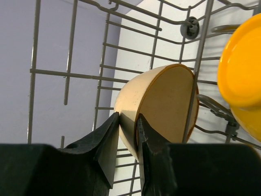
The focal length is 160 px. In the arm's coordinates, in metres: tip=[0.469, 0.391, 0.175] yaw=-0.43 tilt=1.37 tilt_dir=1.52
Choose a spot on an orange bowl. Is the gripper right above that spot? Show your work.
Orange bowl: pixel (240, 69)
Where the gripper would land: (128, 116)
Gap right in the image ~ 0.085 m
Gap up in the image ~ 0.020 m
Image right, in the arm's axes = (cos(yaw), sin(yaw)) = (cos(-0.43), sin(-0.43)) = (0.909, -0.417)
Image up, in the arm's axes = (-sin(yaw), cos(yaw)) = (0.417, 0.909)
Move = gap right * image right + gap up * image up = 0.085 * (0.909, -0.417) + 0.020 * (0.417, 0.909) = (0.086, -0.017) m
Target = tip + move = (0.469, 0.391) + (0.086, -0.017) = (0.555, 0.374) m
Distance to move = sqrt(0.086**2 + (-0.017)**2) = 0.088 m
Lined up (within 0.02 m)? 0.088 >= 0.02, so no
